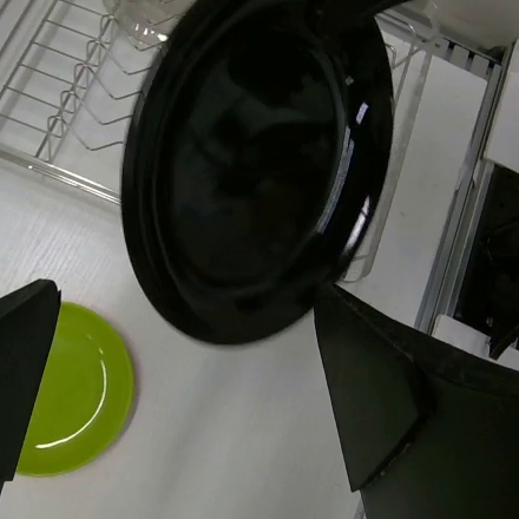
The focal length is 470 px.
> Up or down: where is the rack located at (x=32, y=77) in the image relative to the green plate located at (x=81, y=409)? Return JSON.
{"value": "up"}
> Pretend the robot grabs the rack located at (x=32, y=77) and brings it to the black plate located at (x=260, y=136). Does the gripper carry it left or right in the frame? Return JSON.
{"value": "right"}
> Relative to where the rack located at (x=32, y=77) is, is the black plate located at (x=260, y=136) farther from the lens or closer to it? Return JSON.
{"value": "closer"}
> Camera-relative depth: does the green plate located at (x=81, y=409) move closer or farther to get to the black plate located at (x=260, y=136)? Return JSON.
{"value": "closer"}
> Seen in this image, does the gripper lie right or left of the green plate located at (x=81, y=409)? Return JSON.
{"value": "right"}
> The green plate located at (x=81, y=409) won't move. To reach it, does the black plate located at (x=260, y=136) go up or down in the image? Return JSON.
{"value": "down"}
